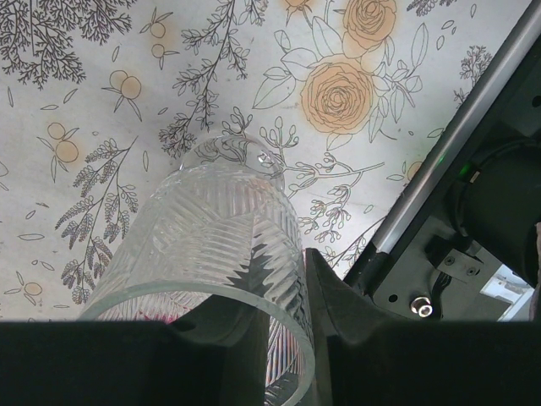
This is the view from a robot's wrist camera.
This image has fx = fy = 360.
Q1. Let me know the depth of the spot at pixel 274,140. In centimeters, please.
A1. Roughly 19.3 centimeters.

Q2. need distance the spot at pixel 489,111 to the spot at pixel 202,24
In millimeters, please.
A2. I'd say 158 millimeters.

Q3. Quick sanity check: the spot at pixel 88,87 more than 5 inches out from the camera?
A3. yes

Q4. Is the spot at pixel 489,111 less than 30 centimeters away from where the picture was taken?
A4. yes

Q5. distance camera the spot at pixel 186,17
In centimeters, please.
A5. 16.7 centimeters from the camera.

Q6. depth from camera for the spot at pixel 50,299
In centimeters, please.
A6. The depth is 22.0 centimeters.

